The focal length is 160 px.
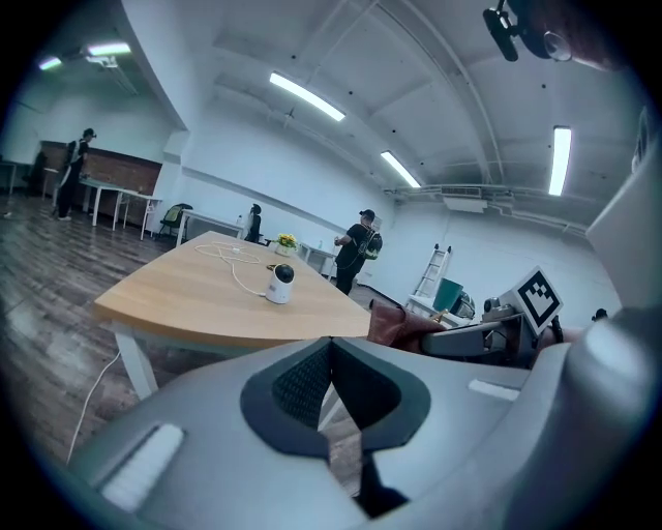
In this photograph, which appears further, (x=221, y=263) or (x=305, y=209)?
(x=305, y=209)

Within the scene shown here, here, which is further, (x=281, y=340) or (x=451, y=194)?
(x=451, y=194)

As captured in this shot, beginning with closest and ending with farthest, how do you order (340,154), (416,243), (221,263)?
(221,263) → (340,154) → (416,243)

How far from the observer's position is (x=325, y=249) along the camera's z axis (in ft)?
13.241

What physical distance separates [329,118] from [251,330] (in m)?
3.653

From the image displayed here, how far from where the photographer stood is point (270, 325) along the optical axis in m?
0.330

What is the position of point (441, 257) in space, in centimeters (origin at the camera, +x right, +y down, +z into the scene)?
(269.0, -13.4, 334.3)

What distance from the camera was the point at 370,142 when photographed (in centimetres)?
277.5

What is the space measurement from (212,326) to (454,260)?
166.27 inches

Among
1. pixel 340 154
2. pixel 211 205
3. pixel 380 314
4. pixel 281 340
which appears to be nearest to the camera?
pixel 380 314

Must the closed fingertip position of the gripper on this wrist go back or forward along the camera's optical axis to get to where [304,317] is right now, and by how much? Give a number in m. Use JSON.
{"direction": "forward", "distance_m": 0.319}

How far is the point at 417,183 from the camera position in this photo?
2845 mm

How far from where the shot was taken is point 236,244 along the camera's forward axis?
0.966 meters

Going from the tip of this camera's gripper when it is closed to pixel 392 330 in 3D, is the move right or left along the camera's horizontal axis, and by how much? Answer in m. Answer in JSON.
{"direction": "right", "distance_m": 0.068}

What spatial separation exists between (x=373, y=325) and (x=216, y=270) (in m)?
0.543

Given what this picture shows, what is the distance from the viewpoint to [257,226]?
2.648 m

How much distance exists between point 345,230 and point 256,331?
13.178 ft

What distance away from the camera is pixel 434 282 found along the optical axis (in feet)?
10.647

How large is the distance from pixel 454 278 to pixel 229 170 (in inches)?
208.36

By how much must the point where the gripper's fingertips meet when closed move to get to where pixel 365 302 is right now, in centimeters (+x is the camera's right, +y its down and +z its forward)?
(77.7, 84.1, 327.0)

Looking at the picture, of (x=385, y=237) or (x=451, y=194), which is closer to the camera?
(x=451, y=194)

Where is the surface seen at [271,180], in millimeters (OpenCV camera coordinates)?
(-1229, -1717, 2939)

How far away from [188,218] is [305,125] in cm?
295.4

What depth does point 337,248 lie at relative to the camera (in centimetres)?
419.6

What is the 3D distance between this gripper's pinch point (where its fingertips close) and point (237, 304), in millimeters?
345

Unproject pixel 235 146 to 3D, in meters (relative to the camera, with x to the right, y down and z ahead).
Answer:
(-1.869, -2.290, 2.376)

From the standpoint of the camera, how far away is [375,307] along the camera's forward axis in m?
0.209
